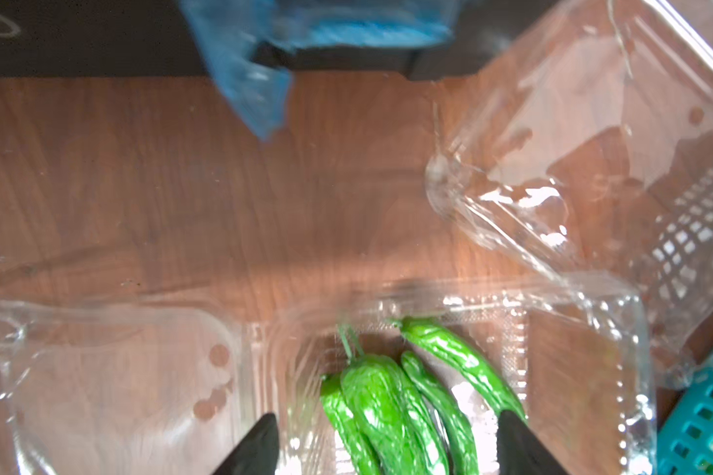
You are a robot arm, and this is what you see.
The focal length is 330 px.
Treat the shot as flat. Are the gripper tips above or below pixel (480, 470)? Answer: The gripper tips appear above pixel (480, 470) in the shot.
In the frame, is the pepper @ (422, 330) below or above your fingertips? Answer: In the frame, the pepper @ (422, 330) is above the fingertips.
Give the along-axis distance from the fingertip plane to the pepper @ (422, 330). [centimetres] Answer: Approximately 5.0 centimetres.
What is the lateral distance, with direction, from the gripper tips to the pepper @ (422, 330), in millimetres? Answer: 13 millimetres right, approximately.
